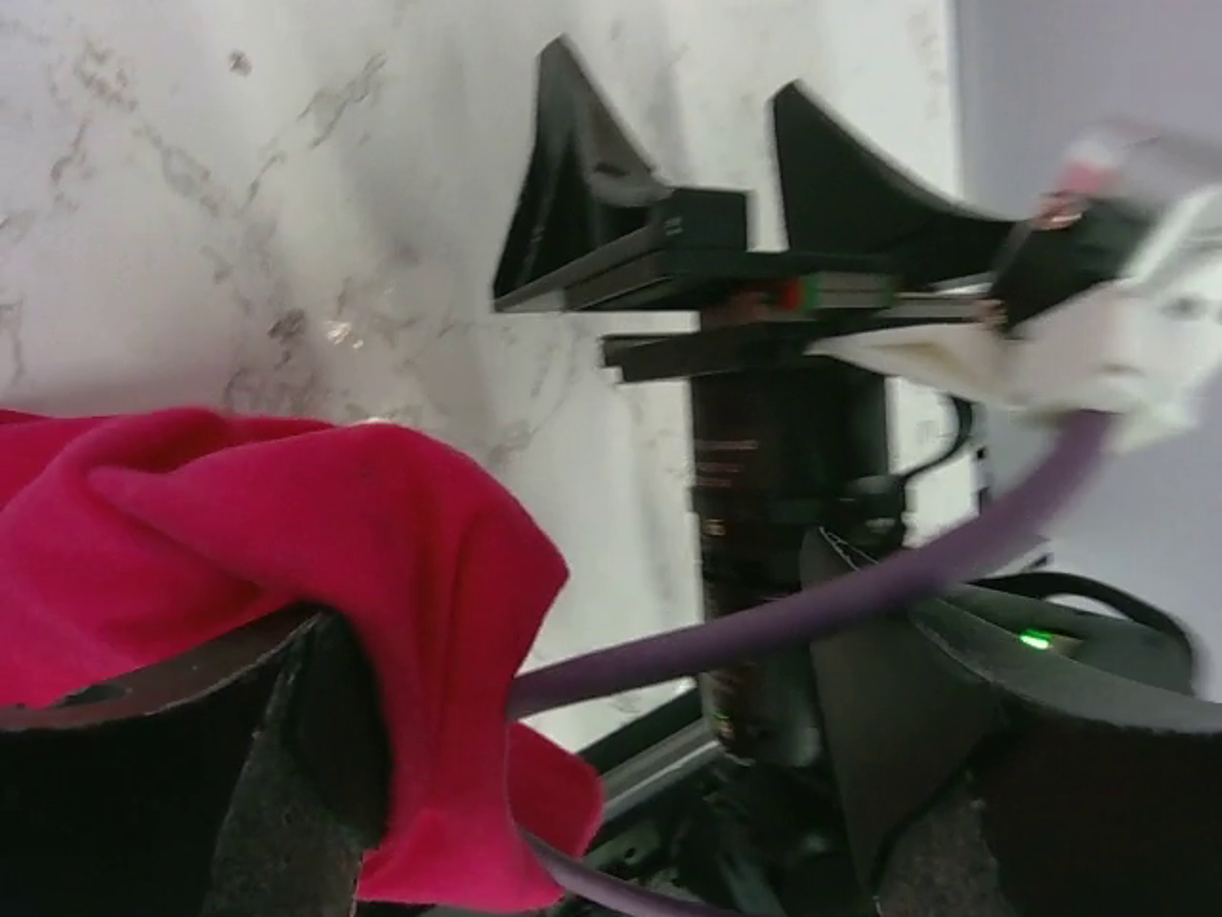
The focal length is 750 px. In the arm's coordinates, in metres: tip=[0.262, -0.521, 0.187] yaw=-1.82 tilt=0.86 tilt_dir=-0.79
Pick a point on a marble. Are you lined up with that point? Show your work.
Marble: at (256, 195)
Spot straight below the gripper: (401, 447)
Error right in the image ≈ -0.045 m
Error up in the image ≈ 0.090 m
Image right, in the arm's axes = (cos(yaw), sin(yaw)) = (cos(-1.82), sin(-1.82)) = (-0.247, -0.969)
Image up, in the arm's axes = (-sin(yaw), cos(yaw)) = (0.969, -0.247)
Move = error right × image right + error up × image up = -0.045 × (-0.247, -0.969) + 0.090 × (0.969, -0.247) = (0.098, 0.021) m
New position = tip + move = (0.262, -0.521) + (0.098, 0.021) = (0.360, -0.500) m
Distance to move = √(0.098² + 0.021²) = 0.100 m
Lined up (within 0.02 m)? 0.100 ≥ 0.02, so no
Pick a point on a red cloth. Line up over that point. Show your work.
Red cloth: at (455, 562)
Spot straight below the gripper: (401, 447)
Error right in the image ≈ -0.039 m, ignoring height (the point only appears right of the landing spot because of the viewpoint)
Error up in the image ≈ 0.011 m, ignoring height (the point only appears below the landing spot because of the viewpoint)
Image right, in the arm's axes = (cos(yaw), sin(yaw)) = (cos(-1.82), sin(-1.82)) = (-0.247, -0.969)
Image up, in the arm's axes = (-sin(yaw), cos(yaw)) = (0.969, -0.247)
Move = error right × image right + error up × image up = -0.039 × (-0.247, -0.969) + 0.011 × (0.969, -0.247) = (0.020, 0.035) m
New position = tip + move = (0.262, -0.521) + (0.020, 0.035) = (0.282, -0.486) m
Distance to move = √(0.020² + 0.035²) = 0.040 m
Lined up already (within 0.02 m)? 0.040 ≥ 0.02, so no
